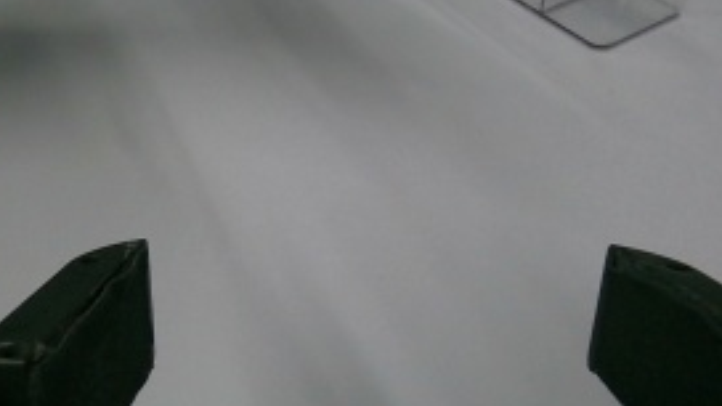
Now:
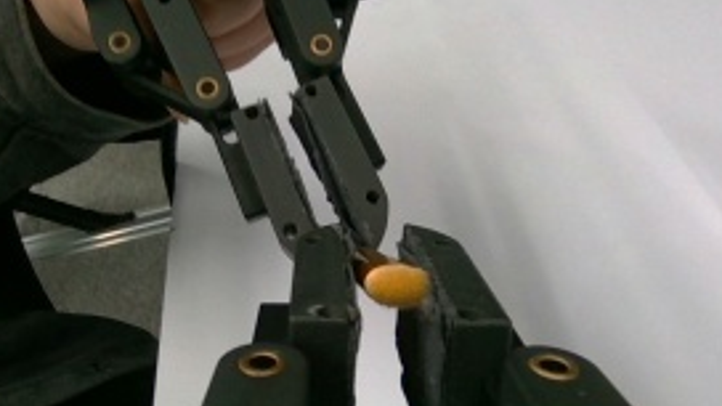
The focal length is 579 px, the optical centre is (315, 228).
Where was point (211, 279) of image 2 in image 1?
out of view
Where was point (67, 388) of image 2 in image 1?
out of view
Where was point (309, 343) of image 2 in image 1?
on the gripper
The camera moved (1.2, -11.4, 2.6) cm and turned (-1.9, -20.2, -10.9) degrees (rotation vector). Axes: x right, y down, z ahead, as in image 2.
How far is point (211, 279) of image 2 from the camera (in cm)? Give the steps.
In image 1: out of view, so can't triangulate
Depth by eye ≈ 31.8 cm
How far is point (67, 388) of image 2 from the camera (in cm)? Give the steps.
In image 1: out of view, so can't triangulate
Depth by eye ≈ 39.9 cm
